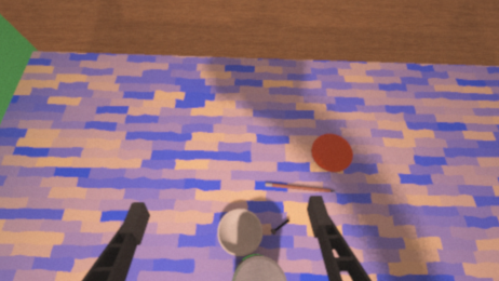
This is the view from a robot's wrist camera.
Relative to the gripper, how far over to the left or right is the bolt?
7.2 centimetres right.
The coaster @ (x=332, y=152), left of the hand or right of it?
Right.
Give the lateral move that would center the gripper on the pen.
11.6 centimetres right.
